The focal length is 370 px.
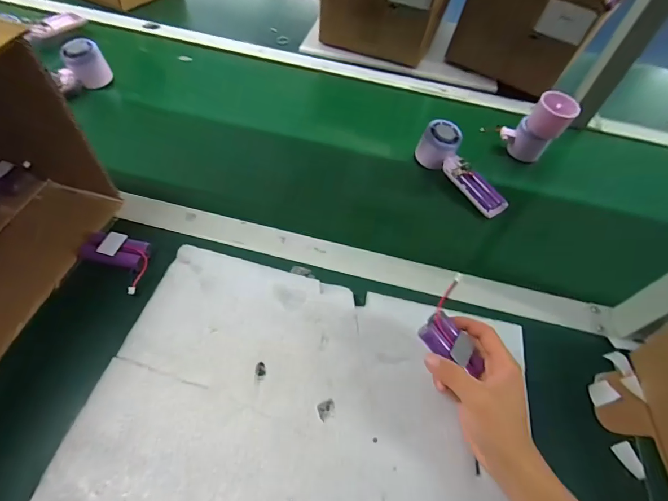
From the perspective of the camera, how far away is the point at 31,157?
446mm

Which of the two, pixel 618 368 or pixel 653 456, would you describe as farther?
pixel 618 368

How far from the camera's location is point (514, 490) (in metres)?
0.291

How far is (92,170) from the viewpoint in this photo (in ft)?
1.418

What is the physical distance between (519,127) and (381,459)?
0.537m

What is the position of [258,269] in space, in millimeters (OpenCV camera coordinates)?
(-87, 23, 427)

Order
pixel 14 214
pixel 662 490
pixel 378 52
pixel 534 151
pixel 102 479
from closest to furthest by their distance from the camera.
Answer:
1. pixel 102 479
2. pixel 662 490
3. pixel 14 214
4. pixel 534 151
5. pixel 378 52

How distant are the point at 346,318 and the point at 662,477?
1.097 ft

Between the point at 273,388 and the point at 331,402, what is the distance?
0.058 meters

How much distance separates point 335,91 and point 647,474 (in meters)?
0.810

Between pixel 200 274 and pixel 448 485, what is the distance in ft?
1.055

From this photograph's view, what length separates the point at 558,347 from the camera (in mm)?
420

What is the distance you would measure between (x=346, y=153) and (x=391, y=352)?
46.2 cm

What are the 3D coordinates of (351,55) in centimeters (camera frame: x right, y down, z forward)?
(3.6, -39.2, 74.2)

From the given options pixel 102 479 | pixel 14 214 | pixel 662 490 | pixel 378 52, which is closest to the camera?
pixel 102 479

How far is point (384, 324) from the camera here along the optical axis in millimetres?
399

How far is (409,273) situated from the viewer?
42.7 centimetres

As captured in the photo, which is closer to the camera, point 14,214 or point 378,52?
point 14,214

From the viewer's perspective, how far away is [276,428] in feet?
1.109

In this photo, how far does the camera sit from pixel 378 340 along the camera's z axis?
15.31 inches

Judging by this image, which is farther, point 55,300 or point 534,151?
point 534,151

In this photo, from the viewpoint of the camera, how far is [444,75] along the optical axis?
74.4cm

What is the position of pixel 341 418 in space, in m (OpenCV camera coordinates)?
(0.007, 0.160, 0.350)
